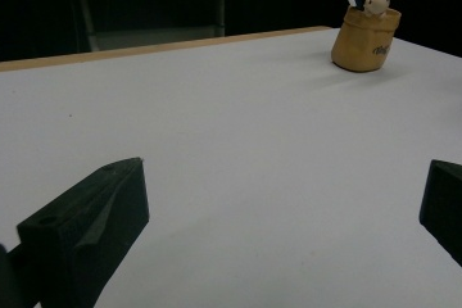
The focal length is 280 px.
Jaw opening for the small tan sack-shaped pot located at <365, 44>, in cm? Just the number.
7.1
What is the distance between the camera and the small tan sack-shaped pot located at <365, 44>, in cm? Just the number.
38.2
